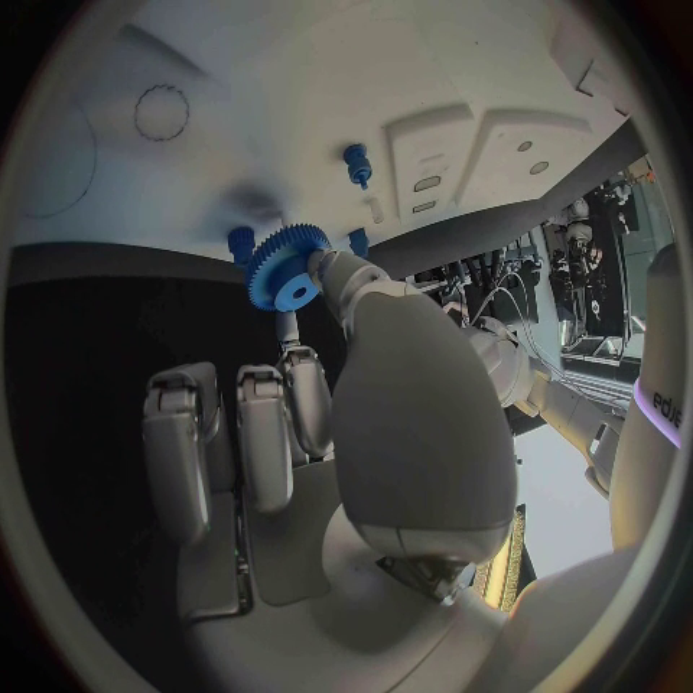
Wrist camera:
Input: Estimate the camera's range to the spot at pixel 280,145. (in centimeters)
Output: 7.8 centimeters or so.
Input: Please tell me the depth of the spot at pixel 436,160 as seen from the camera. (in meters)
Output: The camera is 0.103 meters from the spot at pixel 436,160.
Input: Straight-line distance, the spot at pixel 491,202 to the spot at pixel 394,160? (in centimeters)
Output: Around 16.7 centimeters.
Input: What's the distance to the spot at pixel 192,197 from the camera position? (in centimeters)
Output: It's roughly 8.1 centimeters from the lens.
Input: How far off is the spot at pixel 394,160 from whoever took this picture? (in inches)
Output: 4.0 inches or so.
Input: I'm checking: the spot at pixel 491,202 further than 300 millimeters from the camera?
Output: No
